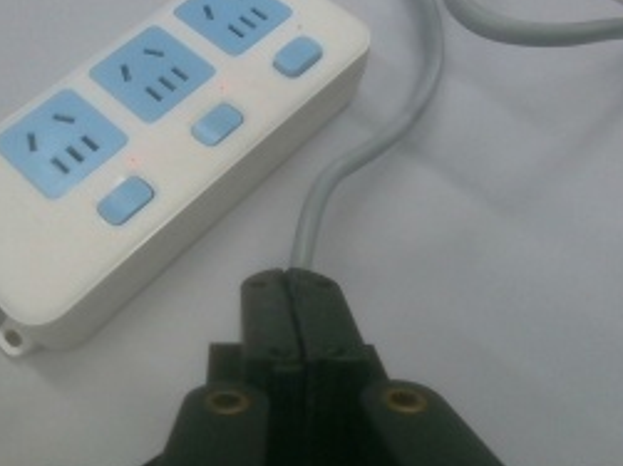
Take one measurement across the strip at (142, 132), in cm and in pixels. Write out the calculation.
Real span ≈ 7.4 cm
Opposite edges: (89, 61), (211, 224)
Span in pixels = √((211 − 89)² + (224 − 61)²) = 204 px
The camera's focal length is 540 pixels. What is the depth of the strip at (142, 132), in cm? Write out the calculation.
Depth = focal length × real span ÷ span in pixels = 540 × 7.4 ÷ 204 = 19.6 cm
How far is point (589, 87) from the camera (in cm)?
23.5
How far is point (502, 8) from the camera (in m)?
0.252
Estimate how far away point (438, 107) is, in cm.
22.8
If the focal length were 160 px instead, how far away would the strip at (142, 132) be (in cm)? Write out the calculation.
Depth = focal length × real span ÷ span in pixels = 160 × 7.4 ÷ 204 = 5.8 cm
